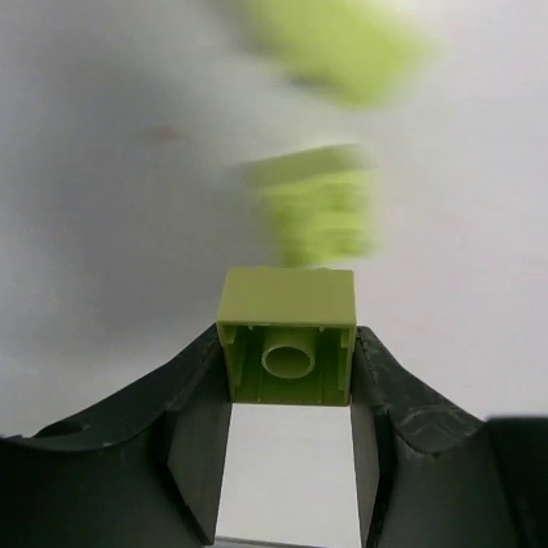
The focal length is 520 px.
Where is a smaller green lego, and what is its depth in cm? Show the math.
Pixel: (287, 319)
Edges: (219, 334), (355, 338)
Size in the image = √((355 − 219)² + (338 − 334)²) = 136 px
True size ≈ 3.3 cm
Distance from the camera = focal length × true size ÷ size in the image = 520 × 3.3 ÷ 136 = 12.6 cm
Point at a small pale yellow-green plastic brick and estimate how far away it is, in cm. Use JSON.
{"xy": [330, 30], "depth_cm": 13.5}
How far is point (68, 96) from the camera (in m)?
0.137
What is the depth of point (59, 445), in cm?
6.1
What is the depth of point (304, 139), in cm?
15.7
